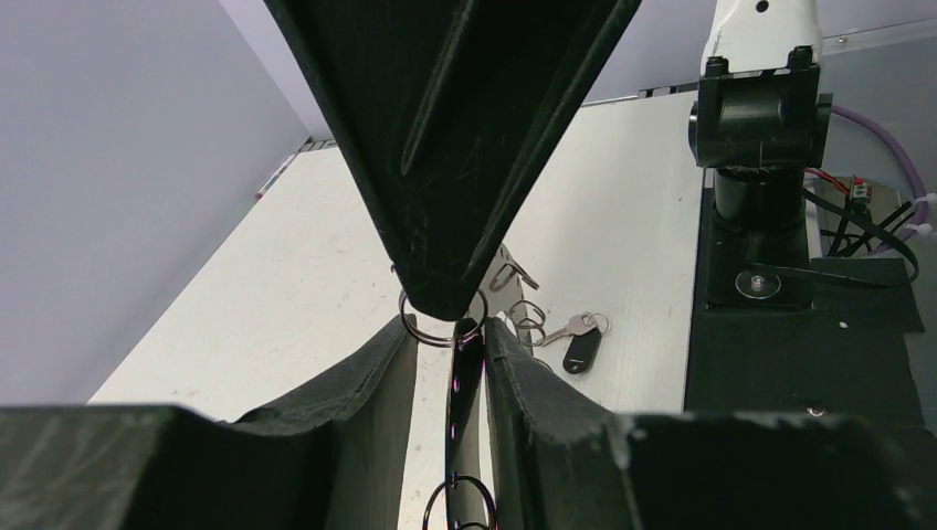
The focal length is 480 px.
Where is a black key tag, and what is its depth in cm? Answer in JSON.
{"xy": [583, 345], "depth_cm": 39.1}
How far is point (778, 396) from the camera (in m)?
0.312
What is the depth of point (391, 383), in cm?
9.6
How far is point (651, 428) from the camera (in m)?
0.032
